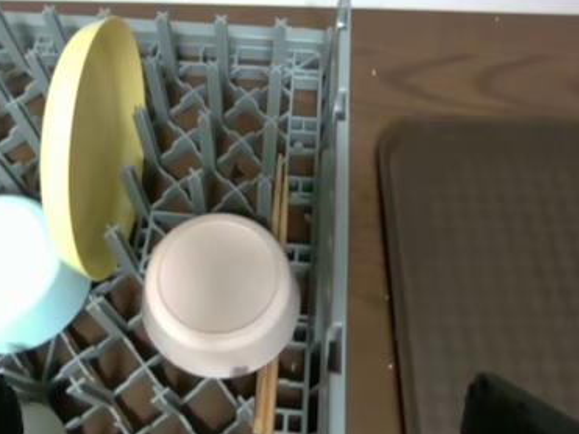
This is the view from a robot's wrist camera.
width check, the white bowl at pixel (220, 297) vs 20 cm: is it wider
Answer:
no
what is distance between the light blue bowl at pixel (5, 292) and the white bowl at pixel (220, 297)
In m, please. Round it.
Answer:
0.15 m or so.
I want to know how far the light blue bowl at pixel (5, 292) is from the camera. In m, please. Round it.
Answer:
Somewhere near 0.34 m.
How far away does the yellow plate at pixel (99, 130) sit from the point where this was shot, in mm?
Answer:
I'd estimate 364 mm.
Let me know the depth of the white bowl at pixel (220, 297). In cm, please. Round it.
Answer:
That's 34 cm.
